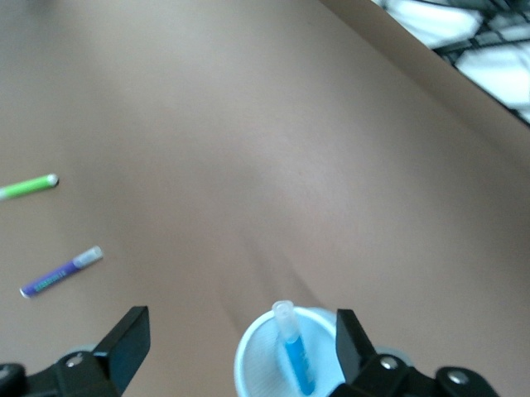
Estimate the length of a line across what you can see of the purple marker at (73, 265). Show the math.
Real size ≈ 12.7 cm
Endpoints: (22, 295), (101, 250)
Apparent size = sqrt((101 - 22)^2 + (295 - 250)^2) = 91 px
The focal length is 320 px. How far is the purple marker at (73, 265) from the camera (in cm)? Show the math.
Distance = focal length * real size / apparent size = 320 * 12.7 / 91 = 44.7 cm
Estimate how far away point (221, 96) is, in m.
0.438
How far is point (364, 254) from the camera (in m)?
0.326
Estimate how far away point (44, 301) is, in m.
0.436
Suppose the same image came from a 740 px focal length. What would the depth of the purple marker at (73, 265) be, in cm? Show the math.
Distance = focal length * real size / apparent size = 740 * 12.7 / 91 = 103.3 cm
